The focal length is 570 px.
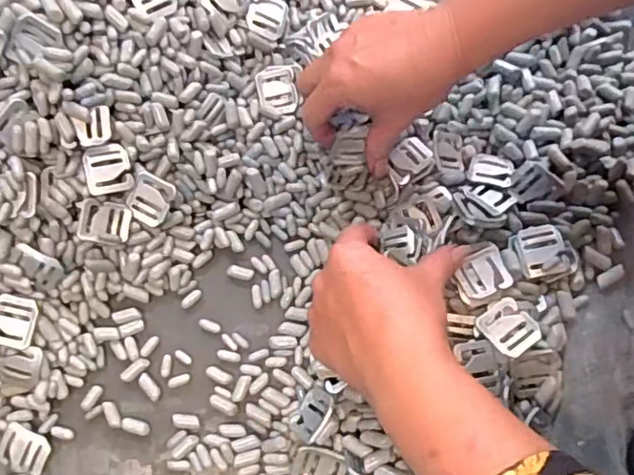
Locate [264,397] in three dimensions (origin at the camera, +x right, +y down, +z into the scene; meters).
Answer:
(-0.037, 0.114, 0.409)

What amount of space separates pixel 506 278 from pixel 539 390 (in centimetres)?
7.7

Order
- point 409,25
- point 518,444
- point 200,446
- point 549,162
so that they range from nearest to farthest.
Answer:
1. point 518,444
2. point 409,25
3. point 200,446
4. point 549,162

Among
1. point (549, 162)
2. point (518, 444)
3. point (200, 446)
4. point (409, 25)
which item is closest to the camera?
point (518, 444)

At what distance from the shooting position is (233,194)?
1.432 feet

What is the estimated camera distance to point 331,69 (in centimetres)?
36.4

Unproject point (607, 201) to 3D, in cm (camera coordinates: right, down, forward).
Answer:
(21.0, -2.6, 42.8)

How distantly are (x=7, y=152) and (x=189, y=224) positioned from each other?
134 mm

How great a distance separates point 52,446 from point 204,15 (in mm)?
333

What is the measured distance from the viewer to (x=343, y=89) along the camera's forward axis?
367 millimetres

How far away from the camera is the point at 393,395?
285mm

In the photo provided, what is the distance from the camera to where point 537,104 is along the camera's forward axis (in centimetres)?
45.2

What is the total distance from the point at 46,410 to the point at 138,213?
0.15m

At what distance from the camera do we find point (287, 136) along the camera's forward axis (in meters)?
0.44

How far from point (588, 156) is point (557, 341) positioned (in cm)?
14.1

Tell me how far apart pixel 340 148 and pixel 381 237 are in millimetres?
73

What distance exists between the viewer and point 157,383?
0.41m

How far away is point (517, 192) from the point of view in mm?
431

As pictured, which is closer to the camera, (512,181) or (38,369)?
(38,369)

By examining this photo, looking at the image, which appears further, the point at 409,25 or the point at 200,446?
the point at 200,446

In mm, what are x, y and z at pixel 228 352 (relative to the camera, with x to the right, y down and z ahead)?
(-65, 84, 417)

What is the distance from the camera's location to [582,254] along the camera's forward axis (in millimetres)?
421

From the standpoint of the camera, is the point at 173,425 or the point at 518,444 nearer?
the point at 518,444
